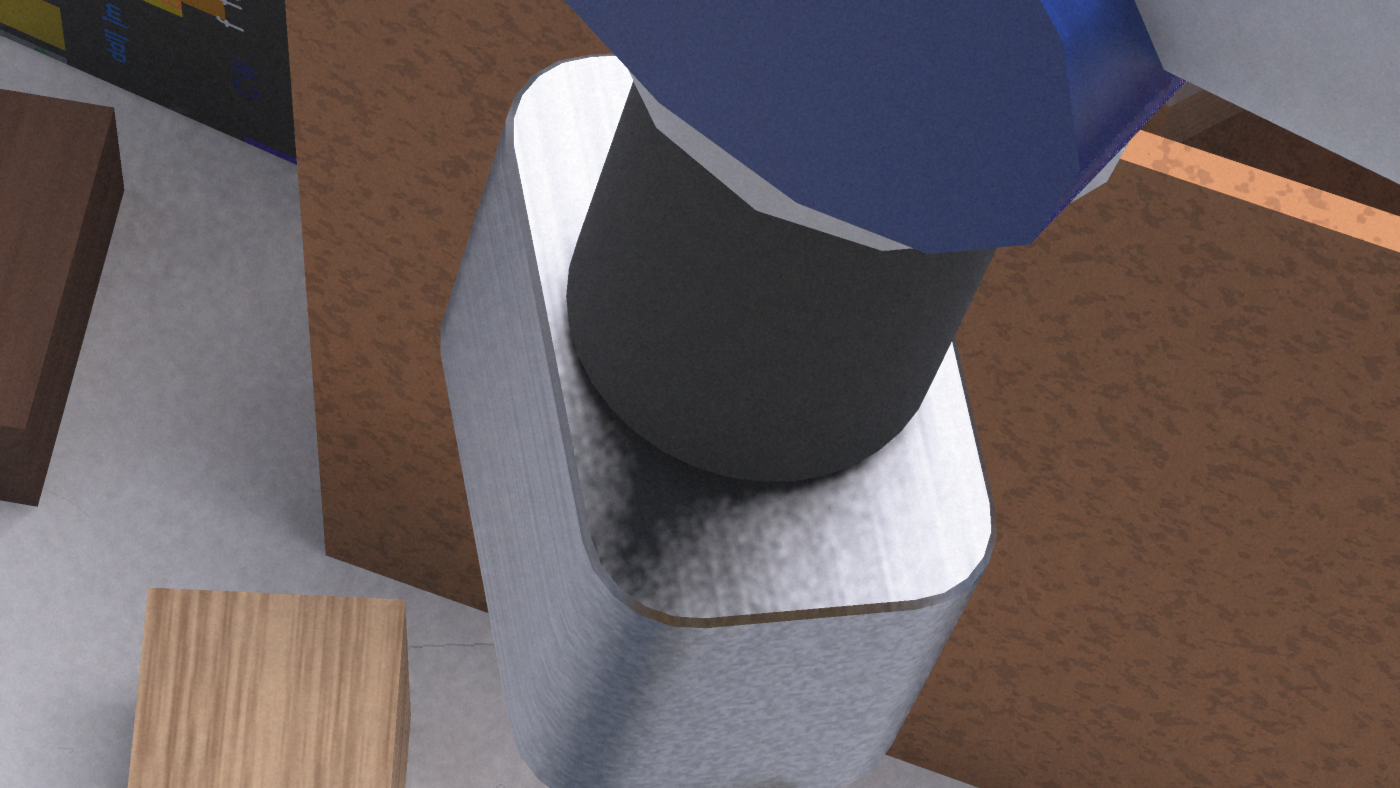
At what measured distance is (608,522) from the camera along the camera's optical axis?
70.1cm

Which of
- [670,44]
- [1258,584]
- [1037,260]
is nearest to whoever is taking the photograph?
[670,44]

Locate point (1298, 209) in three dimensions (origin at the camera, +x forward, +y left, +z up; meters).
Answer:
(0.828, -0.089, 0.027)

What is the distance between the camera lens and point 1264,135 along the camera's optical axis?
1092mm

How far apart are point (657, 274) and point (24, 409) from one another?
368mm

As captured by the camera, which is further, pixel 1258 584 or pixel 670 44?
pixel 1258 584

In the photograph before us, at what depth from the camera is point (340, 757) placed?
0.972 metres

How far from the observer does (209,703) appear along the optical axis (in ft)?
3.205

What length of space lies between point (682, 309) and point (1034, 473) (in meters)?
0.250

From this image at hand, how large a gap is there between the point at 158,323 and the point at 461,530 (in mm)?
90

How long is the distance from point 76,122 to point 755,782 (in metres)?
0.350

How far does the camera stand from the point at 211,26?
3.468 feet

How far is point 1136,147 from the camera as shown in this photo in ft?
2.731

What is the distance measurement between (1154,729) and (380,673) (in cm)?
13.7

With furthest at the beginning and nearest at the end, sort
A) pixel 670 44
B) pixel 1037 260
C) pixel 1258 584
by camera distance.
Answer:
pixel 1258 584 > pixel 1037 260 > pixel 670 44

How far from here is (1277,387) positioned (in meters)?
0.869

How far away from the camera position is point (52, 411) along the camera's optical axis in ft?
3.433

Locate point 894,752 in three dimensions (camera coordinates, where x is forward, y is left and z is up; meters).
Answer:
(1.024, -0.036, -0.066)

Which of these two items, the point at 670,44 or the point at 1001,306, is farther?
the point at 1001,306

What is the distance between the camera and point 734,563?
0.702 meters

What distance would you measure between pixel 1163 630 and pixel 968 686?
0.055 metres

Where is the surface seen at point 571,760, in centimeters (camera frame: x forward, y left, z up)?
(73.6, 1.7, -4.8)
